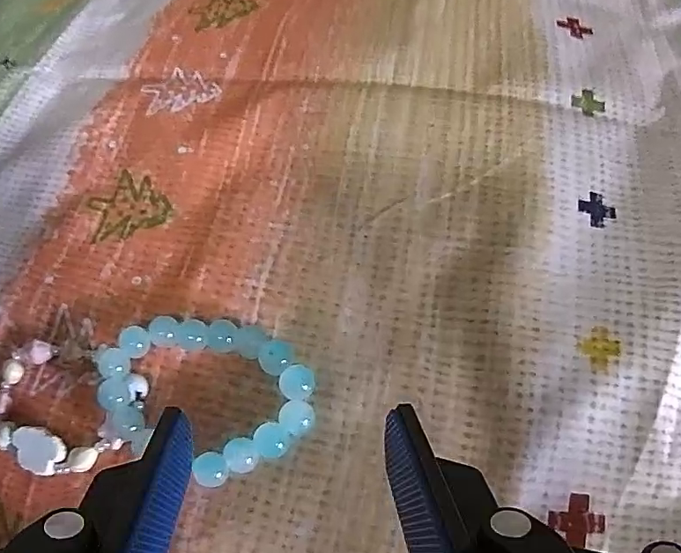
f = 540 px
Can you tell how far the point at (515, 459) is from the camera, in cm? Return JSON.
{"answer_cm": 16}
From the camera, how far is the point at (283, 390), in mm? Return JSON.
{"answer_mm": 175}
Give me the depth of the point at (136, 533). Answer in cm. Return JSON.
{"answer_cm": 8}
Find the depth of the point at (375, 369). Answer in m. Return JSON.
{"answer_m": 0.18}
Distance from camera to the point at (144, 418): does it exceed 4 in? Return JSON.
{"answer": true}
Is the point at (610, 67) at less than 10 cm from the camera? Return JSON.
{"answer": false}
